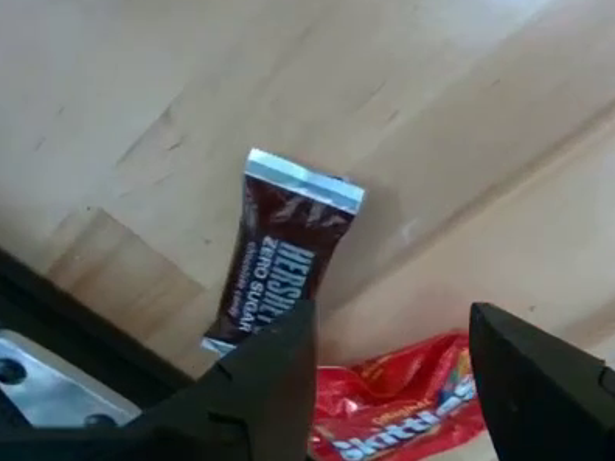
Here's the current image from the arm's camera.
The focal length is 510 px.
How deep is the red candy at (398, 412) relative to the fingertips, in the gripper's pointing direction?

~0.032m.

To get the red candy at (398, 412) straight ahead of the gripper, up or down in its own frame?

Down.

